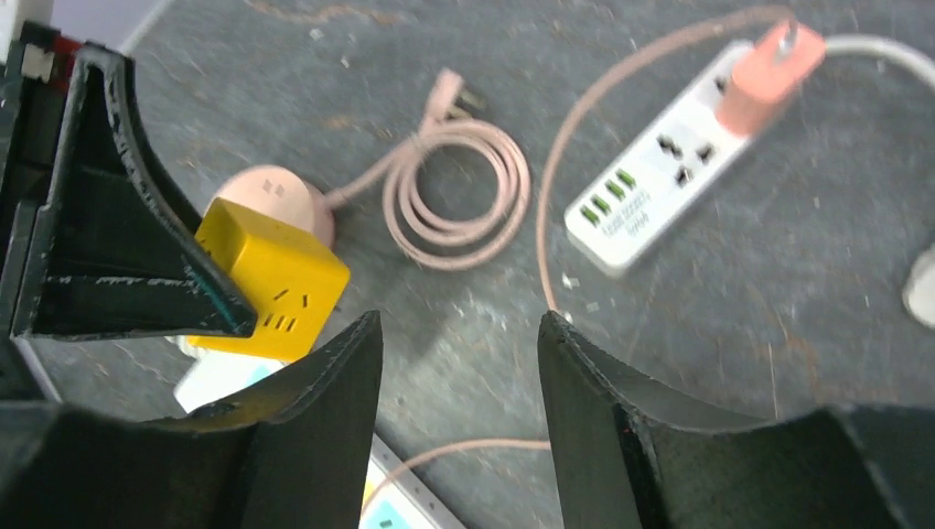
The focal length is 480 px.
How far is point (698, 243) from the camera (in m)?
0.30
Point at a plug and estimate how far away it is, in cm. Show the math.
Position in the image: (771, 72)
Endpoints: (743, 58), (791, 96)
Size in the image = sqrt((791 - 743)**2 + (96 - 58)**2) = 61 px
Real size ~ 3.2 cm
Distance from the camera = focal length * real size / size in the image = 480 * 3.2 / 61 = 25.2 cm
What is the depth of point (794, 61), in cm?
23.4
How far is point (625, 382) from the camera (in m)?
0.09
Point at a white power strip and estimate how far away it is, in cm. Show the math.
Position in the image: (683, 151)
Endpoints: (647, 128), (707, 187)
Size in the image = sqrt((707 - 647)**2 + (187 - 128)**2) = 84 px
Real size ~ 5.0 cm
Distance from the camera = focal length * real size / size in the image = 480 * 5.0 / 84 = 28.6 cm
